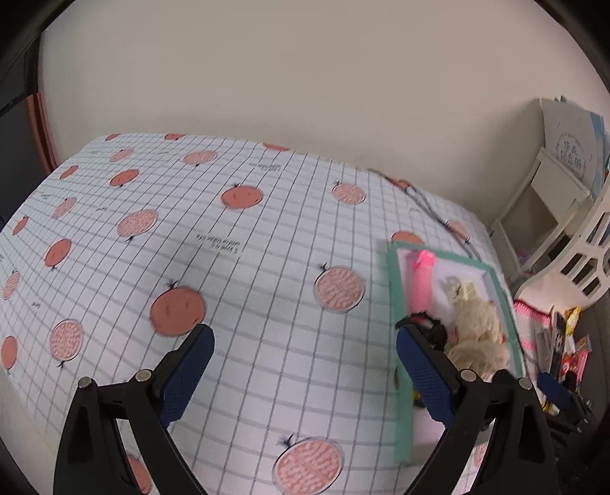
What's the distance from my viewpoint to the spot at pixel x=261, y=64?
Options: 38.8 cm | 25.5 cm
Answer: 38.8 cm
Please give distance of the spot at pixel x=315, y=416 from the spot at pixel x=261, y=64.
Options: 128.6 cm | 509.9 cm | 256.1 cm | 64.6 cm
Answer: 64.6 cm
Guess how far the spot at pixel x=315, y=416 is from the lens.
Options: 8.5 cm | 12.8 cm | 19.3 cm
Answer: 19.3 cm
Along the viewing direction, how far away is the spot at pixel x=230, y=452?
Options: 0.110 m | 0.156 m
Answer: 0.156 m
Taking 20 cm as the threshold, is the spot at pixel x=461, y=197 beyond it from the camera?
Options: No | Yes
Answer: Yes
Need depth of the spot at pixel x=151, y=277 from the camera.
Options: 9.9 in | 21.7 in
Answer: 9.9 in
